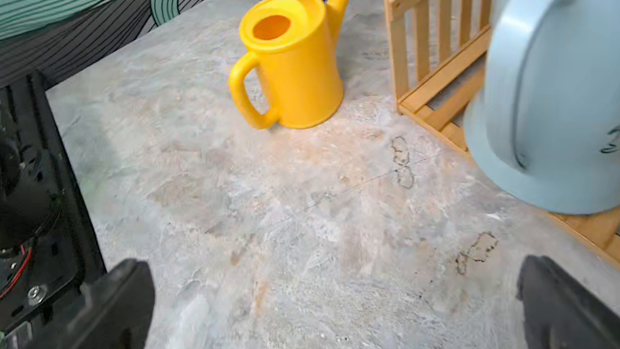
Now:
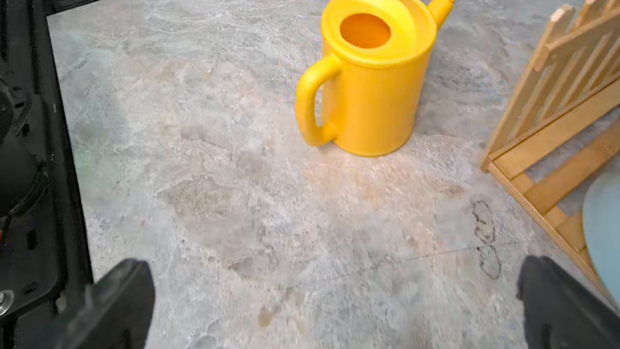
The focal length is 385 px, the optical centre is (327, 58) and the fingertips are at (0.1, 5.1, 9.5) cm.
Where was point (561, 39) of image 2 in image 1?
out of view
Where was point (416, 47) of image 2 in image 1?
[308, 27]
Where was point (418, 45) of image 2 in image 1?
[310, 26]
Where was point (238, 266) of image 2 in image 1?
[212, 229]
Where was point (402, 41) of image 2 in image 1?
[297, 27]
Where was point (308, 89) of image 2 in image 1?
[235, 83]
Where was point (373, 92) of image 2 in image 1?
[287, 72]
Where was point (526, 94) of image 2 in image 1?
[401, 43]
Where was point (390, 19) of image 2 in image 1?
[289, 14]
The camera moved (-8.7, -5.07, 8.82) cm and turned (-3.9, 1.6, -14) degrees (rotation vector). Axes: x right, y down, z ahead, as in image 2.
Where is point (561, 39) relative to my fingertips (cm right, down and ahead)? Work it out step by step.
Same point in image 1: out of view, so can't triangulate
Depth by eye ≈ 26.4 cm
Right of the camera = (x - centre x) * depth / focal length = (561 - 327) * 26.4 / 385 = 16.0 cm
Down from the camera = (y - centre y) * depth / focal length = (39 - 58) * 26.4 / 385 = -1.3 cm
From the fingertips = (right, down, depth) - fingertips = (16.0, -1.3, 26.4) - (0.1, 5.1, 9.5) = (15.9, -6.4, 16.9) cm
Between the fingers? no
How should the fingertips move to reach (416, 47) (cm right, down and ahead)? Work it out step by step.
Same point in image 1: (308, 27)
Lens distortion: small
With the camera's turn undone = (308, 27) rotated by (3.9, -1.6, 14) degrees = (308, -4)
Shift in x = 308 - 416 = -108 px
Pixels from centre = 308 - 327 = -19 px
Depth = (focal length * move right - pixels from centre * move ahead) / shift = (385 * (-8.7) - (-19) * 8.82) / (-108) = (-3349.5 - (-167.58)) / (-108) = -3181.92 / (-108) = 29.5 cm
Right of the camera = (x - centre x) * depth / focal length = (416 - 327) * 29.5 / 385 = 6.8 cm
Down from the camera = (y - centre y) * depth / focal length = (47 - 58) * 29.5 / 385 = -0.8 cm
From the fingertips = (right, down, depth) - fingertips = (6.8, -0.8, 29.5) - (0.1, 5.1, 9.5) = (6.7, -5.9, 20.0) cm
Between the fingers? no
